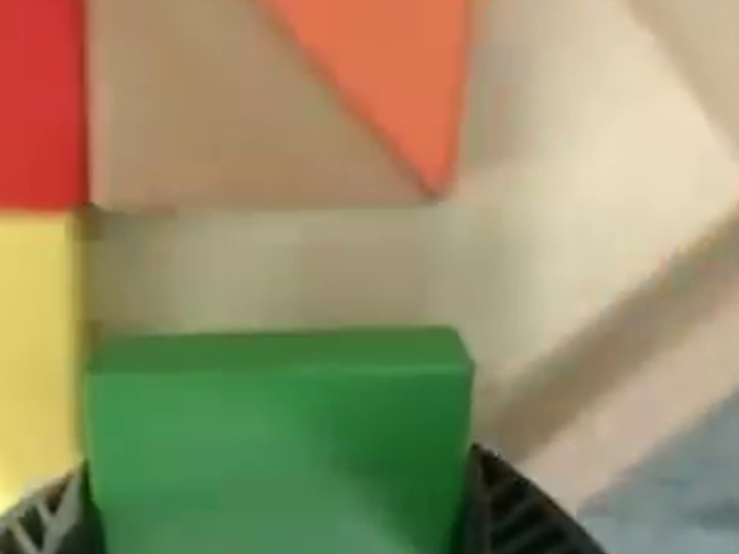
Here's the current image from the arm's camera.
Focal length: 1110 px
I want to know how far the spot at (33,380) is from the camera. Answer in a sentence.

The spot at (33,380) appears at a camera distance of 11.8 cm.

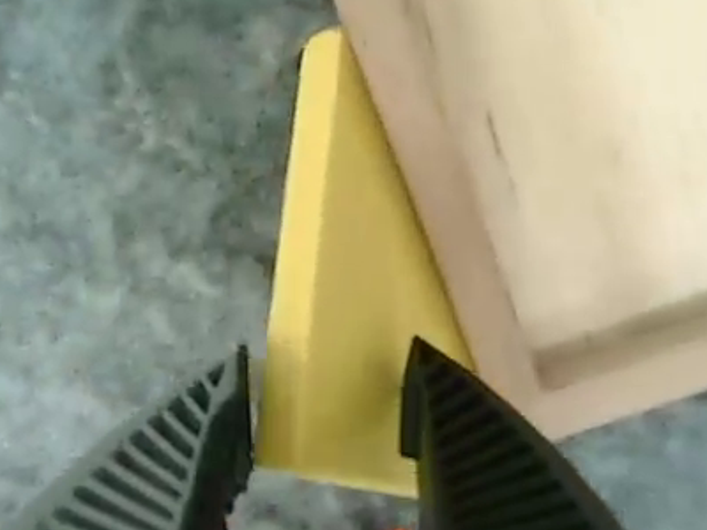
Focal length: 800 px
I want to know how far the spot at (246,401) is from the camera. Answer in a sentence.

The spot at (246,401) appears at a camera distance of 11.7 cm.

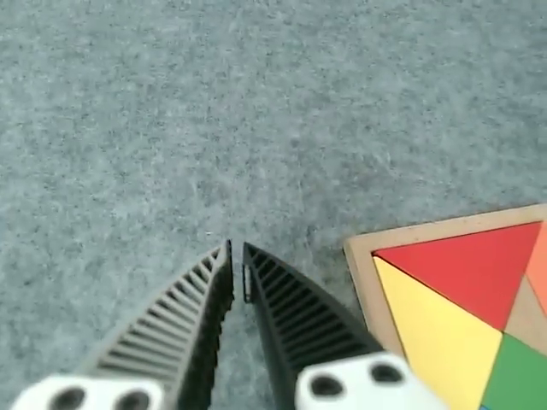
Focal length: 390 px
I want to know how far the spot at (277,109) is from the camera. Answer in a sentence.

The spot at (277,109) appears at a camera distance of 24.0 cm.

